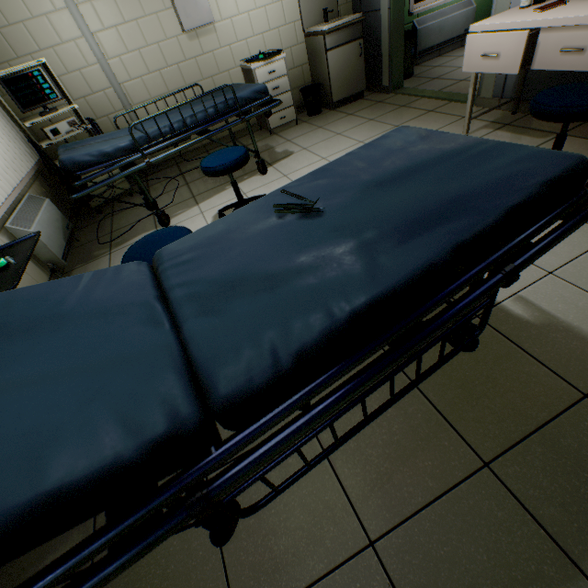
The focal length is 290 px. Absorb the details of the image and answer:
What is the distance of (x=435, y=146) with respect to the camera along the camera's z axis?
1.12 m

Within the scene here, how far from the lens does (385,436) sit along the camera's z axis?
1222mm

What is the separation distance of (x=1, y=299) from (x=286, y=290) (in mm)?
840

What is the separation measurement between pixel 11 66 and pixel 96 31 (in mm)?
1020

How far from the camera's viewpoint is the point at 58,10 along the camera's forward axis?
3.22 meters

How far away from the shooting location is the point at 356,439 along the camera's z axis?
4.07 feet

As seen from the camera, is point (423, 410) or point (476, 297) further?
point (423, 410)

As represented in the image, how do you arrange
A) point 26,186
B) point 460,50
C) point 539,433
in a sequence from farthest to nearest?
point 460,50, point 26,186, point 539,433

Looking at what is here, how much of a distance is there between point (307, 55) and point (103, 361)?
5.35 m

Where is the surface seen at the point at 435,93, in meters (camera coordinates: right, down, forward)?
(1.87, -2.67, 3.90)

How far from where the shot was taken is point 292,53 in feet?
14.3

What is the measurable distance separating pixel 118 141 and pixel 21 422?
264cm

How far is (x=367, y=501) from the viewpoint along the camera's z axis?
1088 millimetres

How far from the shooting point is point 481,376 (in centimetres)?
130

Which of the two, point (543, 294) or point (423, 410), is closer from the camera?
point (423, 410)

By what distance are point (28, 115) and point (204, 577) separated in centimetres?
501

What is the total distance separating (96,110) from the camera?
12.5ft

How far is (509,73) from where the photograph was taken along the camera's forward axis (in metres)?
2.19

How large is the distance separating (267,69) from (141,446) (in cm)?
466

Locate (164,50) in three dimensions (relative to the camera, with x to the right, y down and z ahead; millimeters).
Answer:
(-1647, -3113, 3752)

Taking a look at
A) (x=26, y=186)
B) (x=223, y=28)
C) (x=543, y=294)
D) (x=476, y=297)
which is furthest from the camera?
(x=223, y=28)

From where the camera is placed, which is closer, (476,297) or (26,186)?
(476,297)

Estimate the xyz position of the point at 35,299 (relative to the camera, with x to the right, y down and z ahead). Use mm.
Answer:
(-757, 17, 861)
